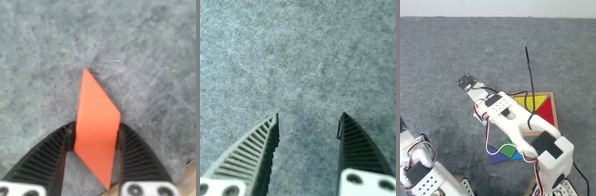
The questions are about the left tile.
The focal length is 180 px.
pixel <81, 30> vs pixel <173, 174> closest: pixel <81, 30>
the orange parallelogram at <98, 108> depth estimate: 0.11 metres
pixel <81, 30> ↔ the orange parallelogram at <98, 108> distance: 0.05 metres
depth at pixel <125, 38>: 0.11 metres
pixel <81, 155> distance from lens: 0.11 metres
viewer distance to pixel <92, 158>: 0.11 metres
